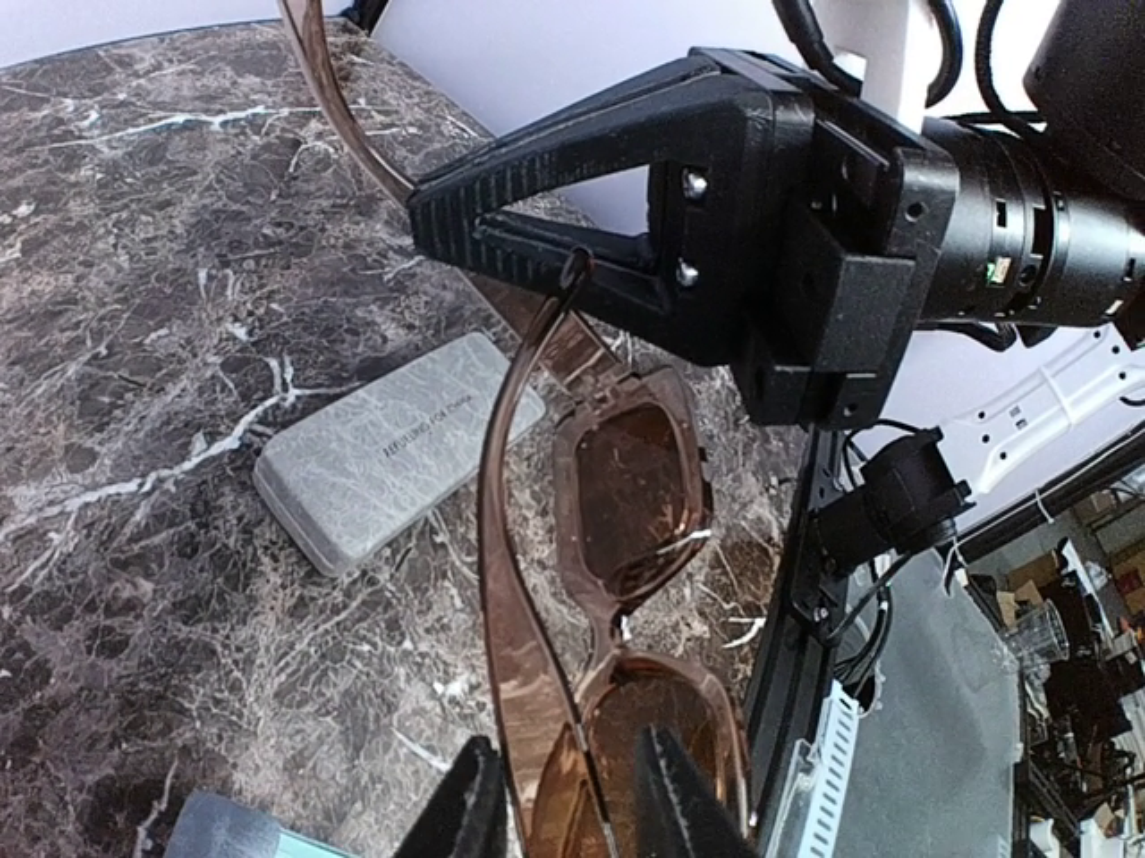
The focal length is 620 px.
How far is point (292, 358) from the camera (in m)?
0.313
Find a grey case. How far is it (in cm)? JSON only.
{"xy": [360, 469], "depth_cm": 26.5}
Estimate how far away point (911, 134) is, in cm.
9.0
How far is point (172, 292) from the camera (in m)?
0.287
